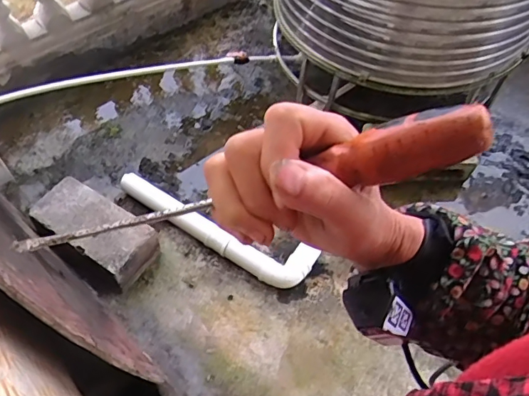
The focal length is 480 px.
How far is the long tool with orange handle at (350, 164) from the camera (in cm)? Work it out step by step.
Opposite edges: (31, 250), (479, 106)
Real size ≈ 26.3 cm
Size in pixels = √((479 − 31)² + (250 − 106)²) = 471 px
Depth = focal length × real size ÷ size in pixels = 480 × 26.3 ÷ 471 = 26.8 cm
